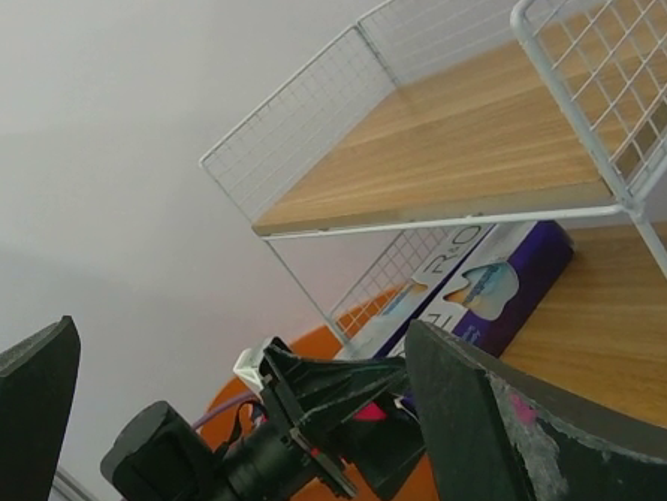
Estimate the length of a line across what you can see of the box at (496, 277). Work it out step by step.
True span ~ 6.1 cm
Edge pixels: (468, 256), (534, 305)
Span in pixels = sqrt((534 - 468)**2 + (305 - 256)**2) = 82 px
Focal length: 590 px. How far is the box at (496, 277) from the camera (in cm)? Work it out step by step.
Depth = focal length * true span / span in pixels = 590 * 6.1 / 82 = 43.9 cm
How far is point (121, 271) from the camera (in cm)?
84.7
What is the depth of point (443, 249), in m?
0.512
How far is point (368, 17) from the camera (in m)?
0.500
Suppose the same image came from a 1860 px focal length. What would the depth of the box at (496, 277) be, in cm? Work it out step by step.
Depth = focal length * true span / span in pixels = 1860 * 6.1 / 82 = 138.4 cm
